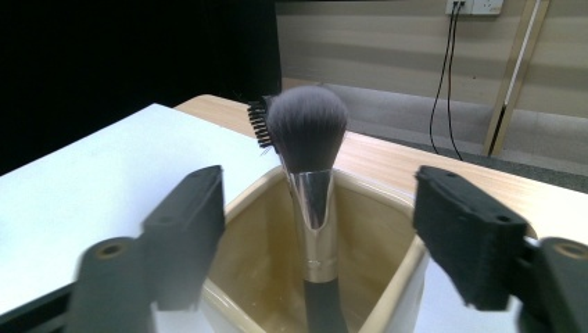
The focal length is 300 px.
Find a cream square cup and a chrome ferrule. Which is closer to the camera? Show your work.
Cream square cup: pixel (251, 290), depth ≈ 16.7 cm
Chrome ferrule: pixel (311, 183), depth ≈ 13.2 cm
Depths: 13.2 < 16.7
Closer to the camera: chrome ferrule
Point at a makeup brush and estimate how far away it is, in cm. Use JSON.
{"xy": [307, 114], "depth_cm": 12.6}
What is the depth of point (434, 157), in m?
0.350
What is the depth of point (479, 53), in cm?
110.6
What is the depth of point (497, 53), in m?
1.074
